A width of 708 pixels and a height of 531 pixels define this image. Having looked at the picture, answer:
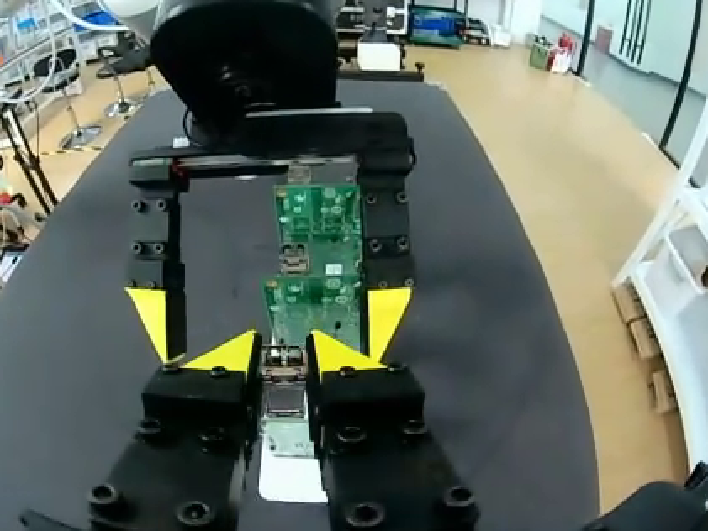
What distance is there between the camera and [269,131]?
14.6 centimetres

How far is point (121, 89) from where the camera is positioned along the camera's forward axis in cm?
230.3

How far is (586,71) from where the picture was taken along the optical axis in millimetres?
3048

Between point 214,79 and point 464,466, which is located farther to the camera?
point 464,466

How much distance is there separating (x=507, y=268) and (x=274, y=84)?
0.343 metres

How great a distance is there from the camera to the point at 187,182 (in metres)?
0.165

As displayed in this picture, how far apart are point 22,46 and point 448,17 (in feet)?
14.590

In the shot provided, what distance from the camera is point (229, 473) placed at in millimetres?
67

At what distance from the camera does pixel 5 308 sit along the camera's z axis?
28.8 cm

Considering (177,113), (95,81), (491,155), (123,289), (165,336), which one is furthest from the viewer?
(95,81)

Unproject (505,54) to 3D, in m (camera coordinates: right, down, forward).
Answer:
(1.835, -2.269, 3.262)

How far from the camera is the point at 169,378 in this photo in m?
0.087

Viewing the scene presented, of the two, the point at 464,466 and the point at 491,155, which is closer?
the point at 464,466

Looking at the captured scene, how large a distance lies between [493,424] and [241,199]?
0.391m

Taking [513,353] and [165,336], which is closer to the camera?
[165,336]

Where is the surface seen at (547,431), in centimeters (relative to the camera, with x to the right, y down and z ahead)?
(17.8, 15.5, 26.2)

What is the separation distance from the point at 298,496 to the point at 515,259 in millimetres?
330

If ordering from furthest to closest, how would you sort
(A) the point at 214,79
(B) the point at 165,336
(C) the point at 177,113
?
(C) the point at 177,113 > (B) the point at 165,336 > (A) the point at 214,79

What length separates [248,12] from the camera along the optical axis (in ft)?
0.263

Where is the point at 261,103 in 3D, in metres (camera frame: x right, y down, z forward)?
(-0.037, -0.067, 0.133)

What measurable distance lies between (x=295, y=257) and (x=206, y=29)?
12.0 centimetres

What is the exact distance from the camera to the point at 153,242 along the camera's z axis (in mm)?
147

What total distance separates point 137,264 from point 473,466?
0.922ft
